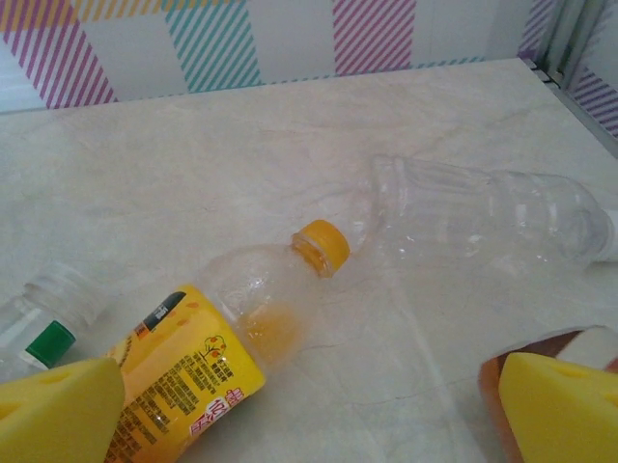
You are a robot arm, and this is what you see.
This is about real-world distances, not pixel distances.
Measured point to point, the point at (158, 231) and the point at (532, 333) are 0.254 meters apart.
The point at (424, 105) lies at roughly 0.366 meters from the camera.
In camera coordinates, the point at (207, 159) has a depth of 0.341 meters.
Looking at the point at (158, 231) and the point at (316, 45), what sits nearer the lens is the point at (158, 231).
